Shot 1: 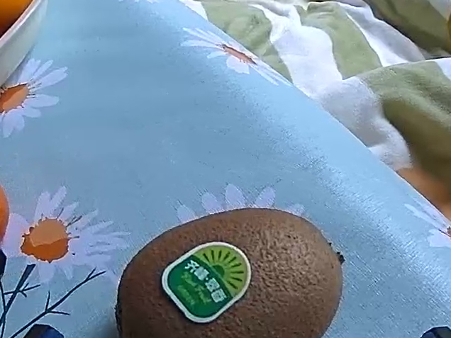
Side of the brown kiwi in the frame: right.
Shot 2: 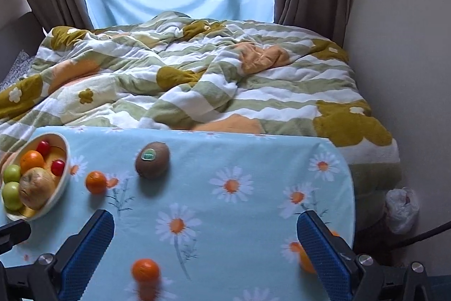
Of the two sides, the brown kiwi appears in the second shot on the left.
